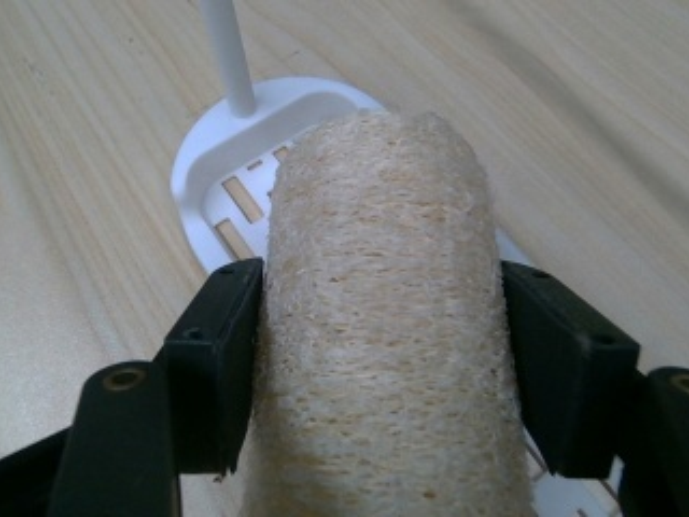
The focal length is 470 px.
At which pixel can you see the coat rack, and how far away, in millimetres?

This photo doesn't show any coat rack.

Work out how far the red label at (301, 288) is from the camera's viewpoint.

I can't answer that: there isn't a red label in the photo.

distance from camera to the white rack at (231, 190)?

Approx. 138 millimetres.

